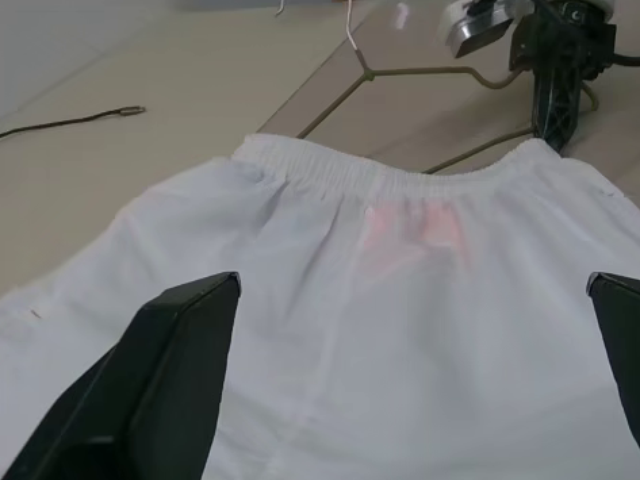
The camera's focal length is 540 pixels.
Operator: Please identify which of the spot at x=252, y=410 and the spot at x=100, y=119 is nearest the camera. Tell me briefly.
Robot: Should be the spot at x=252, y=410.
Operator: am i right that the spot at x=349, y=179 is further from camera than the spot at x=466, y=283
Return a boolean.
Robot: True
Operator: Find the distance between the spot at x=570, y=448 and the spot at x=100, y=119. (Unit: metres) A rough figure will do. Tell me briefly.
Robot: Straight line: 0.60 metres.
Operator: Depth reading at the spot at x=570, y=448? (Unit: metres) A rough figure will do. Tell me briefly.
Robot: Roughly 0.21 metres.
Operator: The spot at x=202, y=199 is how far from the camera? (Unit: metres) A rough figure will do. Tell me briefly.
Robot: It's roughly 0.42 metres from the lens.
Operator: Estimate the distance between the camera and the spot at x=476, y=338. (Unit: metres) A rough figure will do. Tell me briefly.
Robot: I'd estimate 0.27 metres.
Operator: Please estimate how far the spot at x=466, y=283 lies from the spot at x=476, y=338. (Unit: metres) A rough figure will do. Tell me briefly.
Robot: roughly 0.04 metres
